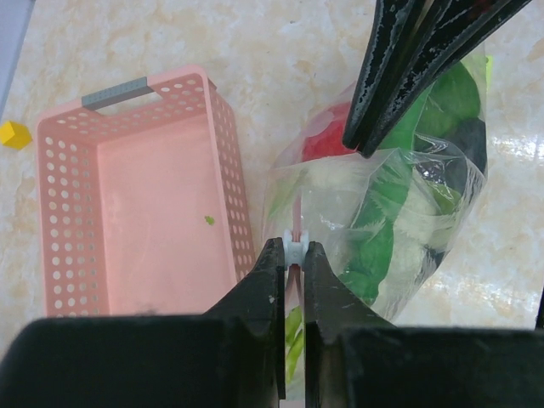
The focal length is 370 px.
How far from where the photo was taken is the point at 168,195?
0.446 m

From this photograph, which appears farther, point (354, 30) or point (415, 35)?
point (354, 30)

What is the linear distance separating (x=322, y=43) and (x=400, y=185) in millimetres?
269

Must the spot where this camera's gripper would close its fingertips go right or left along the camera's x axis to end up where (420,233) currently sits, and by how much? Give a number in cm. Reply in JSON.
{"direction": "right", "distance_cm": 7.8}

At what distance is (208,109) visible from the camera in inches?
13.86

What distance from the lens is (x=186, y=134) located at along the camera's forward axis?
0.449m

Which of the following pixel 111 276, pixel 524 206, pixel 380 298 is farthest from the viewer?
pixel 111 276

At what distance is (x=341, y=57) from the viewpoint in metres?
0.403

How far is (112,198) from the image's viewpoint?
469 millimetres

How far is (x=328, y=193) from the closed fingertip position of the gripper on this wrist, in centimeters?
6.2

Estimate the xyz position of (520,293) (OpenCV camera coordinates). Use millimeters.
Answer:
(230, 83, 323)

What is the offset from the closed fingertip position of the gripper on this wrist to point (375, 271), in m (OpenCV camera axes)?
(0.047, 0.017, 0.047)

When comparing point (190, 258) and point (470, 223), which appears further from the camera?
point (190, 258)

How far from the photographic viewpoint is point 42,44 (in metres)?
0.541

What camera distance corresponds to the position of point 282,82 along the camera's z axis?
1.381 ft

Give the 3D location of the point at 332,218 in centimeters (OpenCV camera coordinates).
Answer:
(3.3, 0.7, 19.7)

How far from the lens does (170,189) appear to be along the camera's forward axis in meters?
0.446

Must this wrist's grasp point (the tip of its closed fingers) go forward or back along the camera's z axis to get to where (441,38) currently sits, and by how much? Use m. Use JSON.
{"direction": "back", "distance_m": 0.063}

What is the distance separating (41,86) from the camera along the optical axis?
53.3 cm

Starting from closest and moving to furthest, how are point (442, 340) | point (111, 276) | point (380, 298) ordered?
point (442, 340) < point (380, 298) < point (111, 276)

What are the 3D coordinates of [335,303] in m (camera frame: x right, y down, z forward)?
(0.014, 0.023, 0.083)

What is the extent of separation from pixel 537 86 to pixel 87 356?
430mm

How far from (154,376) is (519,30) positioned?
0.450 m

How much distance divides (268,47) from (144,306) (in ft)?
1.105

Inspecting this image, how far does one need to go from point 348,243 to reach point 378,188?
0.036 m

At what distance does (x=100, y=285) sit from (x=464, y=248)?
0.405 m

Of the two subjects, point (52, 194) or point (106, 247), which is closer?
point (52, 194)
